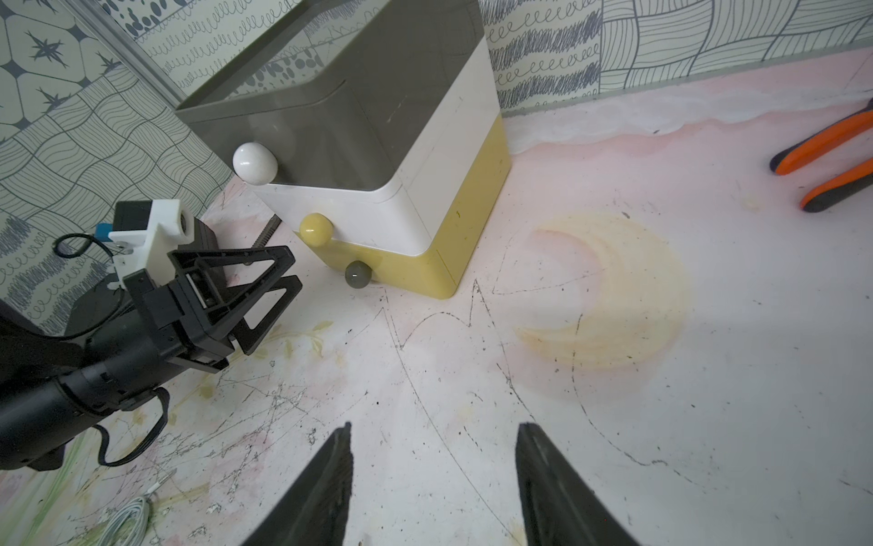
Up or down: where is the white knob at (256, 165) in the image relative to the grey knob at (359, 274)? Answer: Up
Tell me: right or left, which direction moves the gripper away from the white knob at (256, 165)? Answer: Right
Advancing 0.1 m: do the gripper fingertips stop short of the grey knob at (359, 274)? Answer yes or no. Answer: Yes
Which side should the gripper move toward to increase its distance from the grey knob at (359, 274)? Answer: Right
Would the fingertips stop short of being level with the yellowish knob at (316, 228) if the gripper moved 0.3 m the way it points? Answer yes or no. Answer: No
